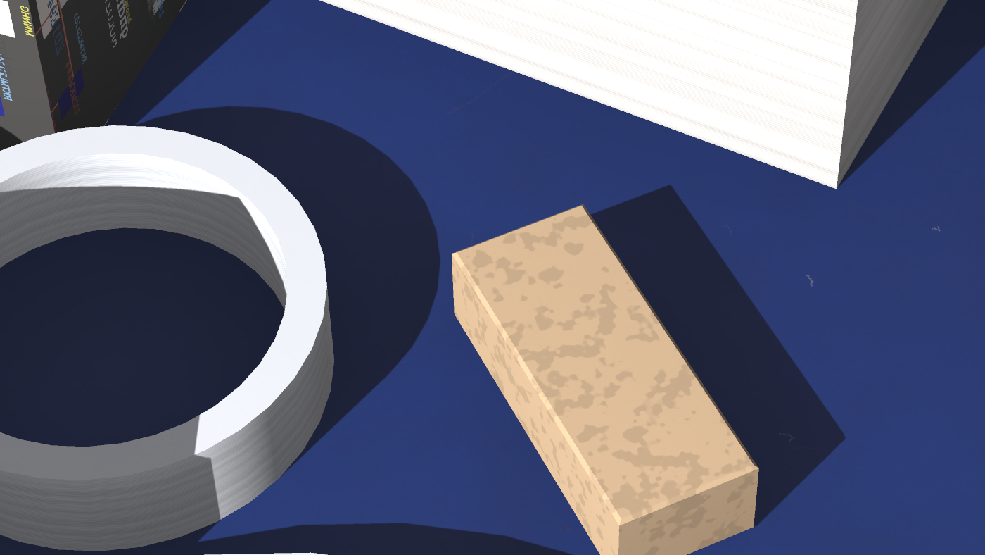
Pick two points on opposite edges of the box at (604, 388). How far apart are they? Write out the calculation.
Physical span ≈ 3.5 cm
Opposite edges: (527, 435), (676, 345)
Span in the image = sqrt((676 - 527)^2 + (435 - 345)^2) = 174 px
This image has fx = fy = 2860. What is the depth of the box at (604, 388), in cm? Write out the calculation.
Distance from the camera = focal length * physical span / span in the image = 2860 * 3.5 / 174 = 57.5 cm
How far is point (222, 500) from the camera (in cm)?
56.3
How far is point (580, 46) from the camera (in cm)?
62.7
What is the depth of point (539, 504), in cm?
56.8
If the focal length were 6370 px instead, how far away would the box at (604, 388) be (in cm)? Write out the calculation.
Distance from the camera = focal length * physical span / span in the image = 6370 * 3.5 / 174 = 128.1 cm
